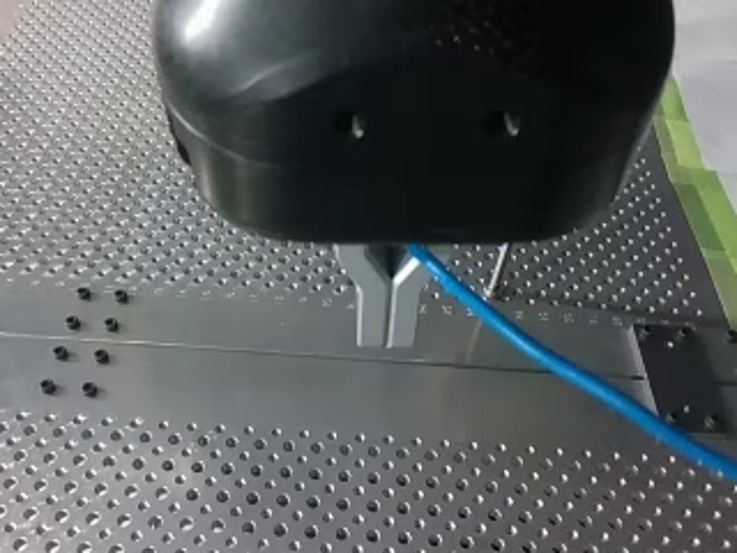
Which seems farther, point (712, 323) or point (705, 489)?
point (712, 323)

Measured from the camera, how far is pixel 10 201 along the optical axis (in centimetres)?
62.6

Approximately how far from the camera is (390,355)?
21.43 inches

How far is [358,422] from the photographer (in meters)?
0.502

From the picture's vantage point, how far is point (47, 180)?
649mm

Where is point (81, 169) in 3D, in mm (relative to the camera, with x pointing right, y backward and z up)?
(-275, -663, 103)

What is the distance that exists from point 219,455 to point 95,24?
1.976 feet

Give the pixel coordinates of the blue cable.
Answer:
[576, 381]

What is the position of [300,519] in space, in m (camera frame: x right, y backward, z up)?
(-0.044, -0.449, -0.158)

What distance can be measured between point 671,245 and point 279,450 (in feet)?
1.333

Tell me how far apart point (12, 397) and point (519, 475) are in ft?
1.192

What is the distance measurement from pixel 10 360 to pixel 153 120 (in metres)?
0.311

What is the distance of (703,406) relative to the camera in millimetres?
531

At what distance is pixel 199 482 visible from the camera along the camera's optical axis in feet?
1.509

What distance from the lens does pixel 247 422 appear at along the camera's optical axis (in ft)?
1.620

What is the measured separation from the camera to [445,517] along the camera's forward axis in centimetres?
46.0

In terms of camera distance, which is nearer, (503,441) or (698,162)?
(503,441)

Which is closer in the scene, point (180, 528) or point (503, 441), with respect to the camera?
point (180, 528)
